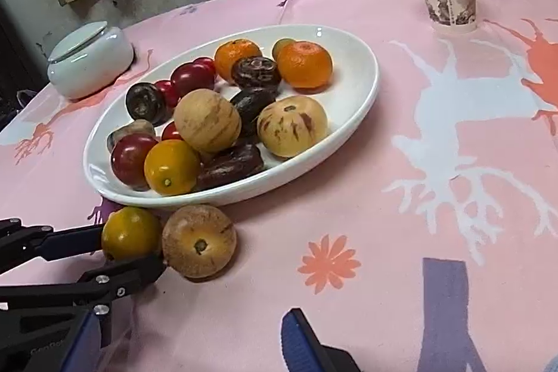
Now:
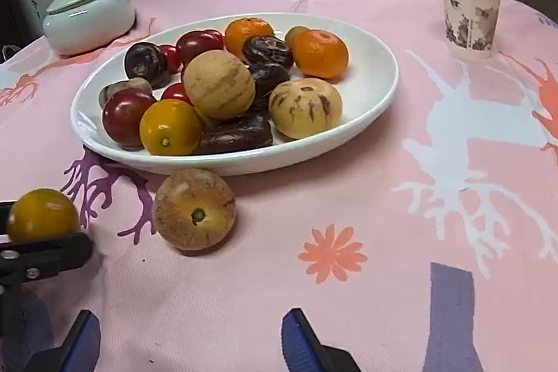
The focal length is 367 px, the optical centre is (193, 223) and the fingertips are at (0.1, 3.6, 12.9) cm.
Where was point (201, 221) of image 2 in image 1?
[204, 250]
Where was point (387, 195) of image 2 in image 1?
[379, 198]
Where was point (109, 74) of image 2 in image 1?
[115, 116]
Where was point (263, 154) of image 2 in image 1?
[254, 181]
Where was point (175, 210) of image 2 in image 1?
[179, 245]
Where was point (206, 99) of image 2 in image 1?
[196, 137]
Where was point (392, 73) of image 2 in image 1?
[372, 72]
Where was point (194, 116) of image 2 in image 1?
[191, 152]
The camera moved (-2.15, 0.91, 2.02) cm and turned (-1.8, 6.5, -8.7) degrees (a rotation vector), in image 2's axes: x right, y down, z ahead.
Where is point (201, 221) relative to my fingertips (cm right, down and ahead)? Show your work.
Match in image 1: (204, 250)
Lens distortion: small
With the camera's turn undone = (204, 250) rotated by (1.8, -6.5, 8.7) degrees = (159, 237)
Parallax in x = 159 − 201 = -42 px
Pixels from centre = 159 − 193 = -34 px
Depth = (focal length × move right − pixels from centre × move ahead) / parallax = (367 × (-2.15) − (-34) × 2.02) / (-42) = (-789.05 − (-68.68)) / (-42) = -720.37 / (-42) = 17.2 cm
Right of the camera = (x − centre x) × depth / focal length = (201 − 193) × 17.2 / 367 = 0.4 cm
Down from the camera = (y − centre y) × depth / focal length = (221 − 223) × 17.2 / 367 = -0.1 cm
Offset = (right, down, depth) − fingertips = (0.4, -0.1, 17.2) − (0.1, 3.6, 12.9) = (0.3, -3.7, 4.3) cm
Between the fingers? no
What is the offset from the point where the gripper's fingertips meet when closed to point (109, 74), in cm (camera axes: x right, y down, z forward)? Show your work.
Match in image 1: (115, 116)
Lens distortion: too large to triangulate
Depth ≈ 31.7 cm
Right of the camera ≈ -7.8 cm
Down from the camera ≈ -14.0 cm
Offset = (right, down, depth) − fingertips = (-7.8, -14.0, 31.7) − (0.1, 3.6, 12.9) = (-7.9, -17.6, 18.8) cm
Between the fingers? no
